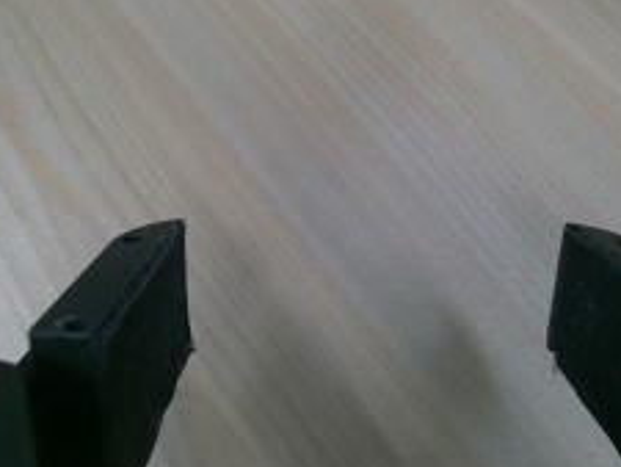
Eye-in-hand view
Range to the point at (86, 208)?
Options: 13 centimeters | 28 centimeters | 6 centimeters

13 centimeters

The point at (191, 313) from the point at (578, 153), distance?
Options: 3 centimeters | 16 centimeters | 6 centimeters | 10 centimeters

10 centimeters

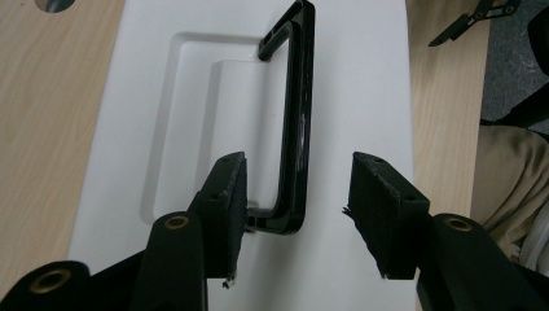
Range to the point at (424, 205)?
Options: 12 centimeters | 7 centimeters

7 centimeters

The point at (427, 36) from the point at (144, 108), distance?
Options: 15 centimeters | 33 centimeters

33 centimeters

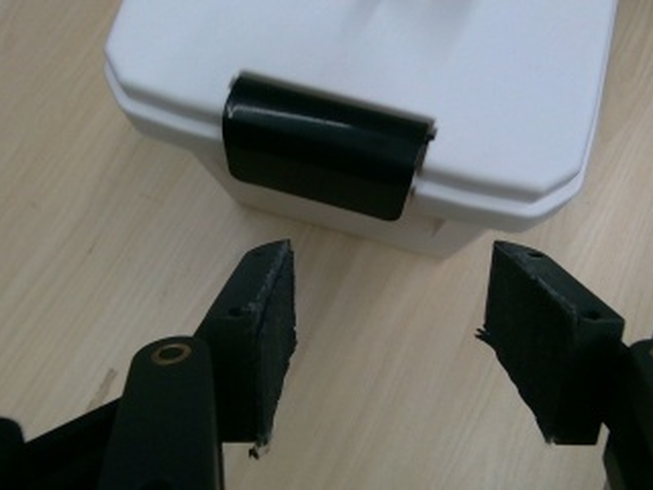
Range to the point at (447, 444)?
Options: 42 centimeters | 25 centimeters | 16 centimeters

25 centimeters

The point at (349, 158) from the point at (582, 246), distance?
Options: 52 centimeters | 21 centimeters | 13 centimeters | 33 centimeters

21 centimeters

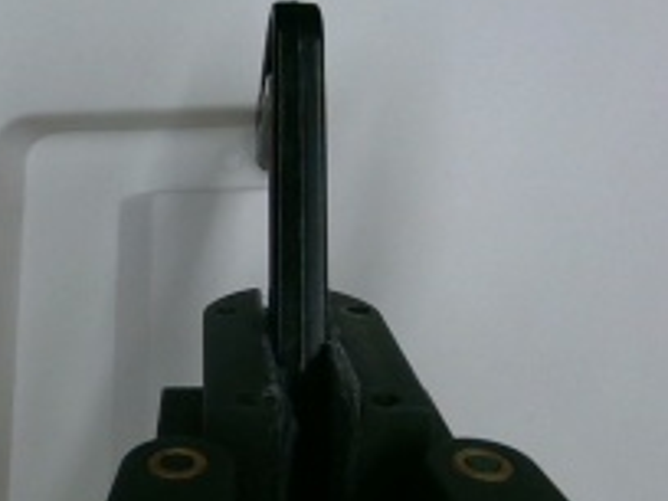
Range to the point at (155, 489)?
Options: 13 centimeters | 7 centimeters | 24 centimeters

7 centimeters

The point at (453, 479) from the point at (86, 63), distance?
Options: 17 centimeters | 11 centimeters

11 centimeters

